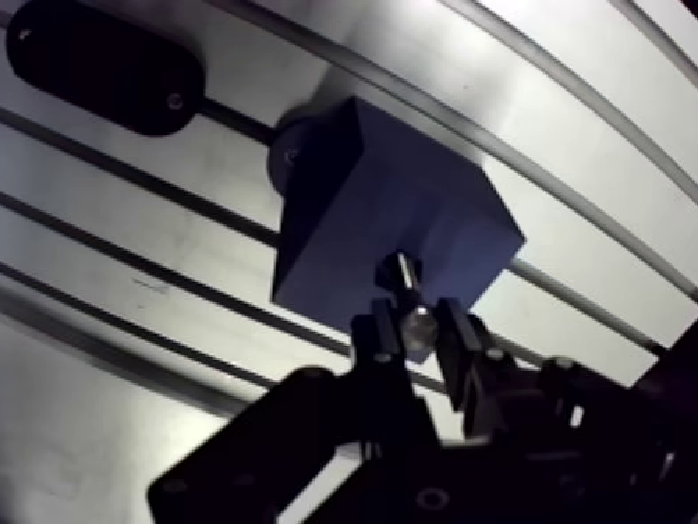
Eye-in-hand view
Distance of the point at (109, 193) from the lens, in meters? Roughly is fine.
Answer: 0.26
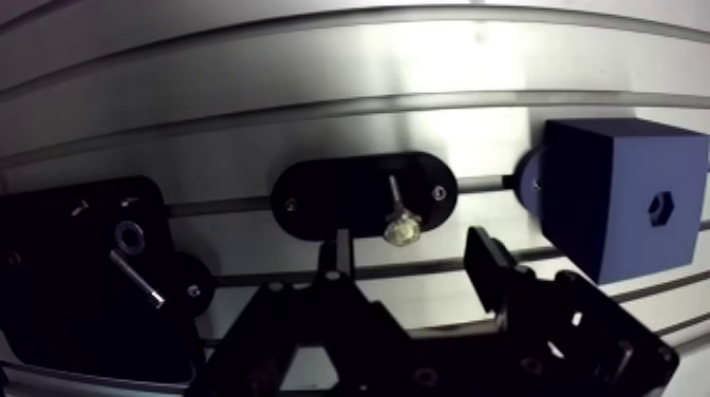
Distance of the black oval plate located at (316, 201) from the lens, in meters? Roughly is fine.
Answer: 0.22
